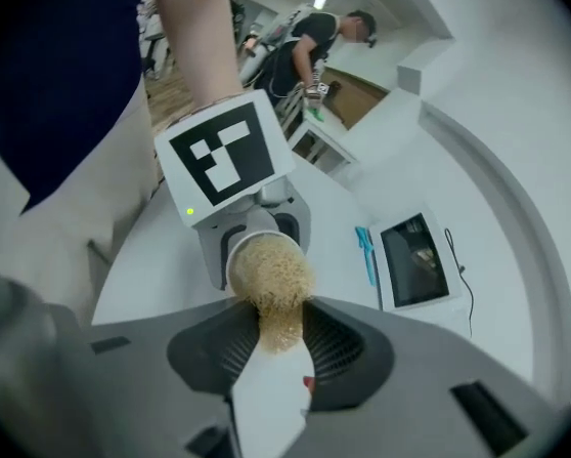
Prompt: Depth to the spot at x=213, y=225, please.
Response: about 13.9 cm

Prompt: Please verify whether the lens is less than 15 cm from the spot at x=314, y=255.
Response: no

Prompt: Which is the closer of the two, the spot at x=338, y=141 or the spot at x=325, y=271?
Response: the spot at x=325, y=271

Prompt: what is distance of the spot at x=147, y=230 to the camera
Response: about 18.5 cm

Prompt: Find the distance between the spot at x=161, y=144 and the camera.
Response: about 6.1 cm

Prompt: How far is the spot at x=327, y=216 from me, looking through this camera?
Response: about 45.9 cm

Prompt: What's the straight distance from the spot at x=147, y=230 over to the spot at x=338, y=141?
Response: about 117.0 cm

